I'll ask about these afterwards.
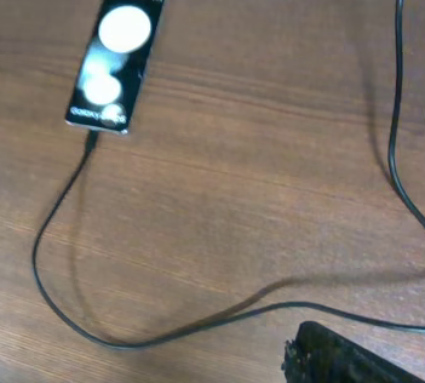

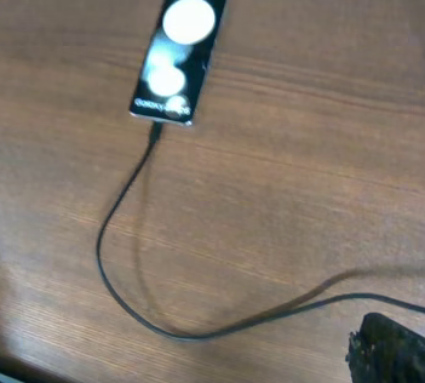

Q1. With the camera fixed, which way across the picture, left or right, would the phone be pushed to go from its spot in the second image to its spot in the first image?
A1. Left

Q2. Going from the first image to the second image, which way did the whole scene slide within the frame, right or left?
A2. Right

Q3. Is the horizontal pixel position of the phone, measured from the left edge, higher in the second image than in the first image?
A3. Yes

